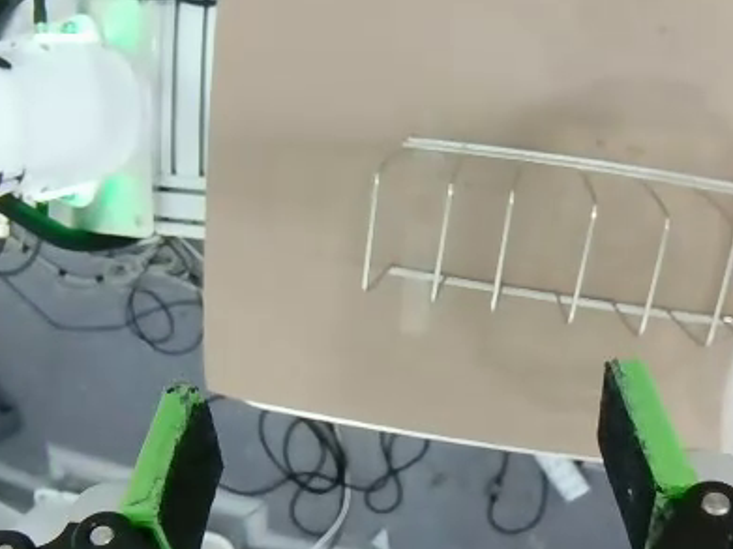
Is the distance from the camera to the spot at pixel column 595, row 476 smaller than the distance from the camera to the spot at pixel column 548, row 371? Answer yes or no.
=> No
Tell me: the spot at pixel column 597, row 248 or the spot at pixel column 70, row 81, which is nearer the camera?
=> The spot at pixel column 597, row 248
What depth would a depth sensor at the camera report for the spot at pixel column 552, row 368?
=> 0.45 m
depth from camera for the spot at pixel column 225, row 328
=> 0.50 m
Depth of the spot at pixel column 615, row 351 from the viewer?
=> 0.44 m
